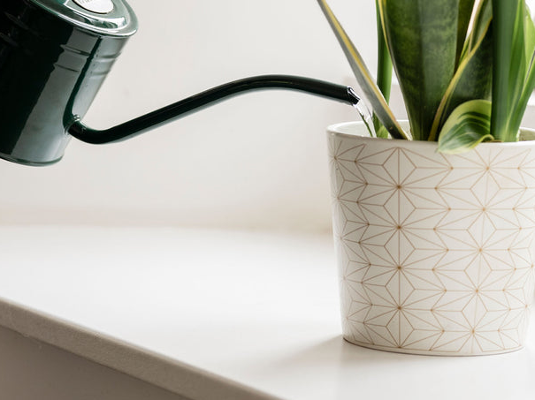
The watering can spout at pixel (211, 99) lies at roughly 95.8 centimetres from the camera.
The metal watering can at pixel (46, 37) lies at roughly 95.0 centimetres from the camera.
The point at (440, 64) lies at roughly 96.6 centimetres from the camera.
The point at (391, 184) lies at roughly 98.8 centimetres from the camera.
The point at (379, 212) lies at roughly 99.6 centimetres from the camera.
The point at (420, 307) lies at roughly 99.8 centimetres from the camera.
